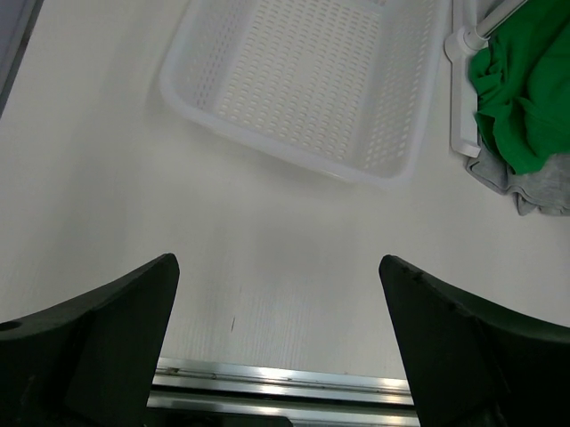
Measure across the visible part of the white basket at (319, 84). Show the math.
True size: about 27.3 cm
Opposite edges: (168, 53), (430, 95)
Size in pixels = sqrt((430 - 168)^2 + (95 - 53)^2) = 265 px
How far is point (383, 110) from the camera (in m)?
0.43
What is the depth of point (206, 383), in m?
0.36
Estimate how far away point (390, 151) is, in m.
0.38
